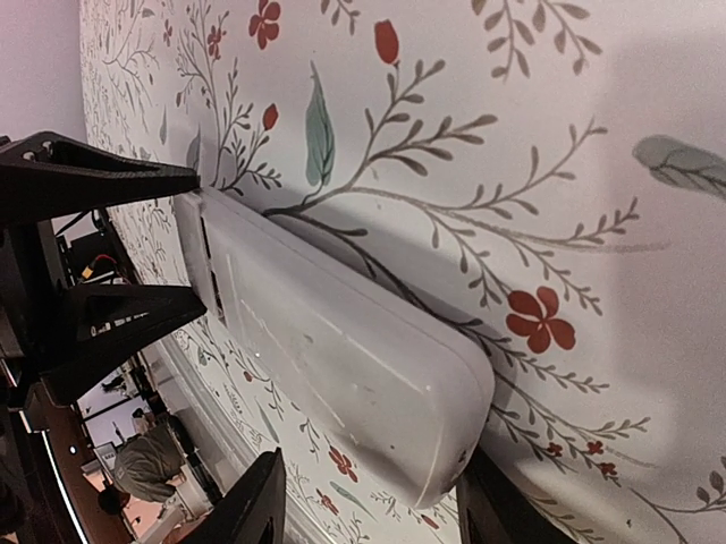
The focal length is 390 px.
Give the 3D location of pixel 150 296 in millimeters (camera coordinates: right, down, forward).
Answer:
(-97, 12, 156)

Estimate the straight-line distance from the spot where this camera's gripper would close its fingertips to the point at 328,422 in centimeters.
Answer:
1.7

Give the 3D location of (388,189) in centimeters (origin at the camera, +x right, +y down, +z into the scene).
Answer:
(0.5, -1.7, 8.3)

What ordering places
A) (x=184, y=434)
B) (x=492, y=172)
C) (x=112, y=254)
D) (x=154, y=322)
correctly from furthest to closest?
(x=184, y=434), (x=112, y=254), (x=154, y=322), (x=492, y=172)

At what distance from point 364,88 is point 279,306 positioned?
54 mm

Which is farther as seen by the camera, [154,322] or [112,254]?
[112,254]

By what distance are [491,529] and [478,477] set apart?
0.01m

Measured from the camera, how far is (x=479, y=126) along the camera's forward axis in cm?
6.3

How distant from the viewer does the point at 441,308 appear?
84mm

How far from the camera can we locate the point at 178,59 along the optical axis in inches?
5.63

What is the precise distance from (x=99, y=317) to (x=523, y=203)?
0.18 metres

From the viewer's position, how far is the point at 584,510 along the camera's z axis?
0.229ft

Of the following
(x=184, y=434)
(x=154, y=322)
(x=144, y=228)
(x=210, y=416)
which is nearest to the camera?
(x=154, y=322)

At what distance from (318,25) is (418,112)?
3.7cm

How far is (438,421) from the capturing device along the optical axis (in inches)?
2.48

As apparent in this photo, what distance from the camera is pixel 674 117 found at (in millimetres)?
39

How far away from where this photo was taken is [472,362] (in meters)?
0.07

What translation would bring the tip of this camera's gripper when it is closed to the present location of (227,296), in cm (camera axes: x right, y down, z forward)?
(-4.7, -4.4, 3.1)

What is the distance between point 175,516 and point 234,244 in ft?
3.58

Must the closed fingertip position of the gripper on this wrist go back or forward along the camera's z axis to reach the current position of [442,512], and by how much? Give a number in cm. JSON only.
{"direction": "forward", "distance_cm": 1.9}

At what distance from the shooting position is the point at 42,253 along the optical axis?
128 millimetres

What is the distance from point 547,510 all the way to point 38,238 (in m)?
0.21

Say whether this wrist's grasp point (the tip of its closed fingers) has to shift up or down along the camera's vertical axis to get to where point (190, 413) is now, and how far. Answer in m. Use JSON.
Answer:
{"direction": "down", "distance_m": 0.144}

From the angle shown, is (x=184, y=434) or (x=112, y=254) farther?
(x=184, y=434)

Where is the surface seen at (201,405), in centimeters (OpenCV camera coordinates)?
(-17.1, 14.1, 36.3)

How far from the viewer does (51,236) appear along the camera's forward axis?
0.14 metres

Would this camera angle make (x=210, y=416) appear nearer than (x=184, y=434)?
Yes
